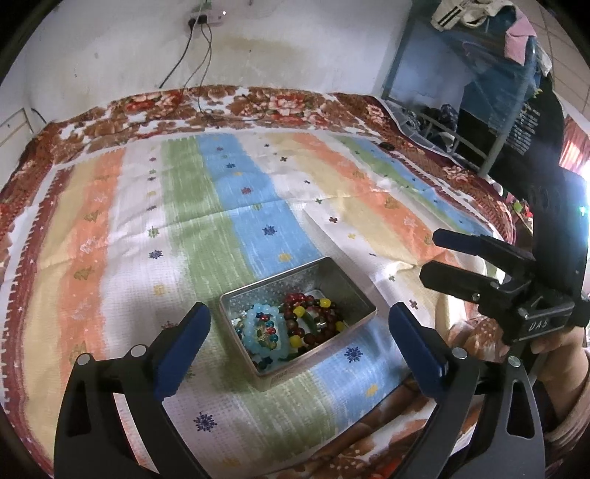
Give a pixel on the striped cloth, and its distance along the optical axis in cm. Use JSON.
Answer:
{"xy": [258, 206], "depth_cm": 40.9}

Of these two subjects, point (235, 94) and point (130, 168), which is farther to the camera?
point (235, 94)

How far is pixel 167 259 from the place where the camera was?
288 mm

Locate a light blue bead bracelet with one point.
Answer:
(258,332)

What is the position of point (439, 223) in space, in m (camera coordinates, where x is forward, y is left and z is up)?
(0.507, -0.366, 0.053)

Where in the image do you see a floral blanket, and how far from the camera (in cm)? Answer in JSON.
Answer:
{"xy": [258, 103], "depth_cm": 84.2}

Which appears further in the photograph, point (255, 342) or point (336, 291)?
point (336, 291)

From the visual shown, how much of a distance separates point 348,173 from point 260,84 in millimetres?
777

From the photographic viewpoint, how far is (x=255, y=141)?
2.073ft

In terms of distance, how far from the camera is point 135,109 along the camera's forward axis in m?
0.639

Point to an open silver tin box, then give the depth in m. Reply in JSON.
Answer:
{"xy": [341, 280], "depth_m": 0.261}

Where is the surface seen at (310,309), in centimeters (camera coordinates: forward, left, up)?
(27.3, -1.5, -8.2)

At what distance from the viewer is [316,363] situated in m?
0.225

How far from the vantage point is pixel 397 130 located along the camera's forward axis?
44.19 inches

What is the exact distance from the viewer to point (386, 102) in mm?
1173

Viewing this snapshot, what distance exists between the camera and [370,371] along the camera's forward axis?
0.235 meters

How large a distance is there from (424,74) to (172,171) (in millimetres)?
1811

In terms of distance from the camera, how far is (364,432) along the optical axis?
0.204 meters

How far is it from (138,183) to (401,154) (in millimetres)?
1001

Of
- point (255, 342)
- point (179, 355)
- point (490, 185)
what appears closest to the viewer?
point (179, 355)

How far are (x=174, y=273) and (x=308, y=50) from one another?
4.056 ft
